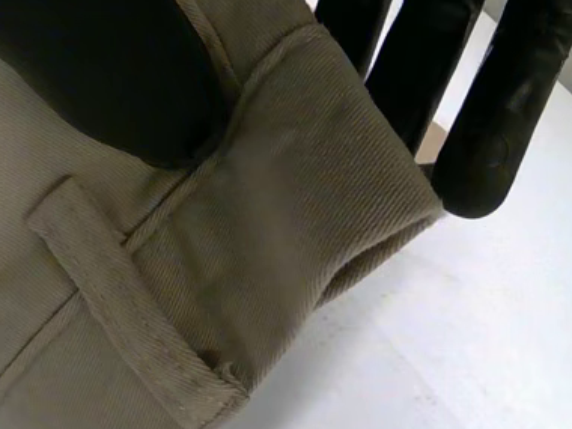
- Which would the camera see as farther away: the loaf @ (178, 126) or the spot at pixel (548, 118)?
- Loaf not visible.
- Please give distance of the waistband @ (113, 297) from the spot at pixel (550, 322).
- 27.8 centimeters.
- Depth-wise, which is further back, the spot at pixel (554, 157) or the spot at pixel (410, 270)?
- The spot at pixel (554, 157).
